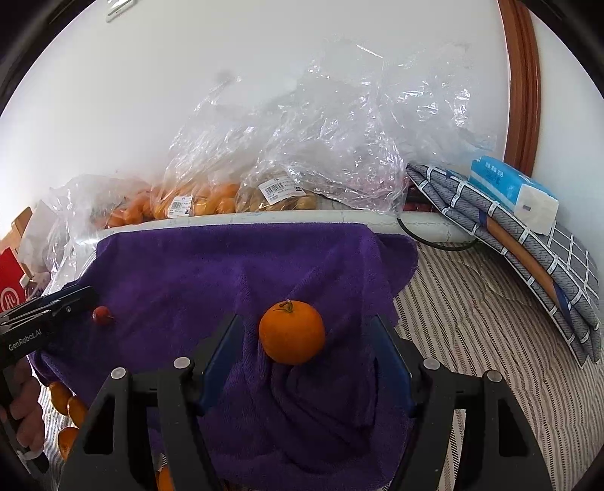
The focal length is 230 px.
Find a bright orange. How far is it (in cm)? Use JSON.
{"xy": [290, 329], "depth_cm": 13.2}
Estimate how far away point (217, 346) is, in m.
0.08
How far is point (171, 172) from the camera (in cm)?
33.7
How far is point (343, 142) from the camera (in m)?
0.26
